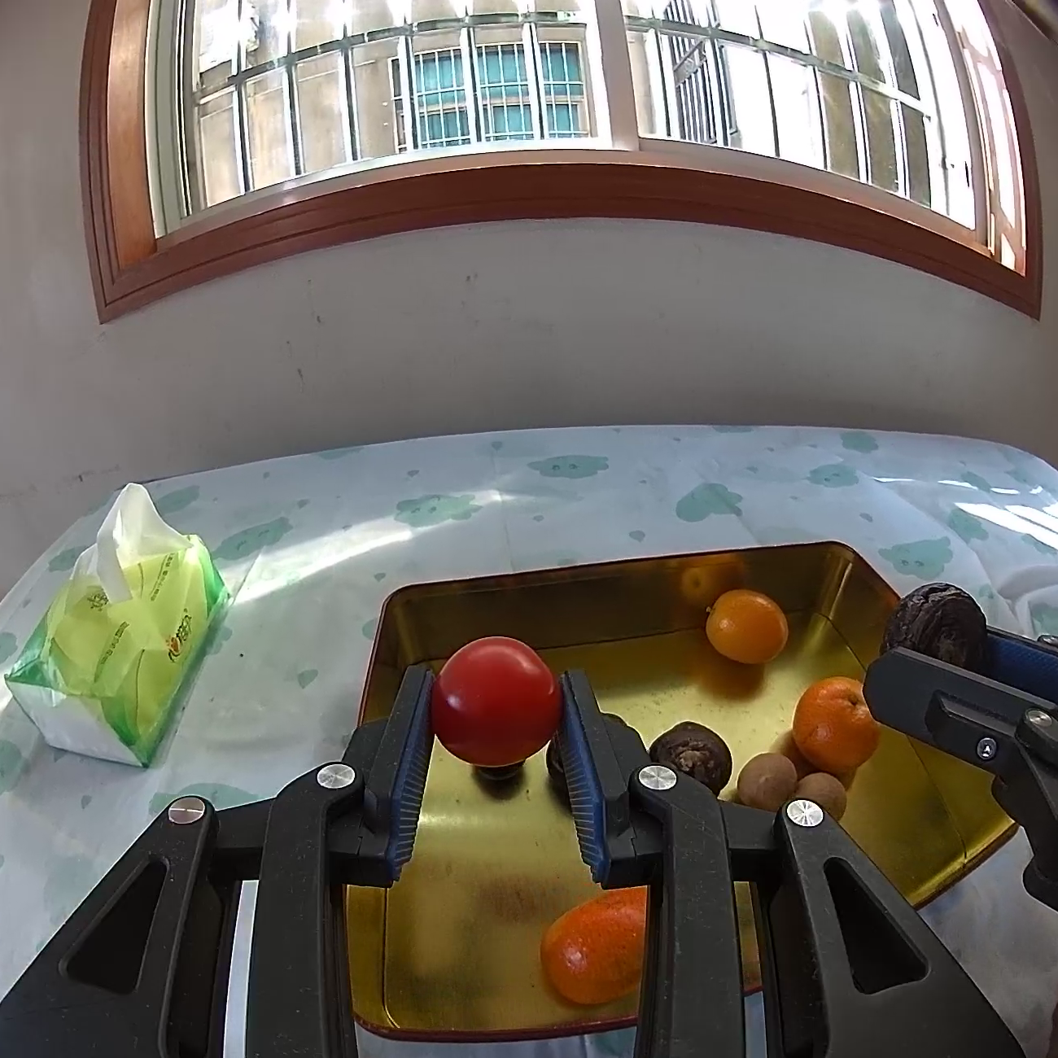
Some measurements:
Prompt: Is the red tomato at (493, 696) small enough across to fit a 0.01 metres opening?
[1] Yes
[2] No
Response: [2]

